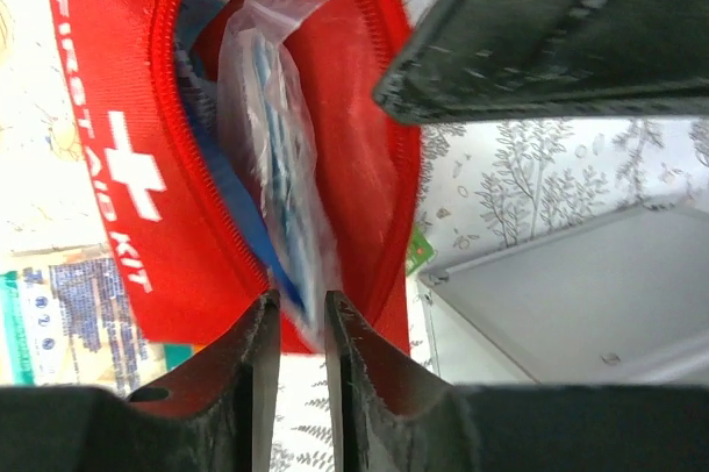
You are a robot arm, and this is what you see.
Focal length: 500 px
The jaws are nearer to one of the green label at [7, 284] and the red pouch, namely the red pouch.
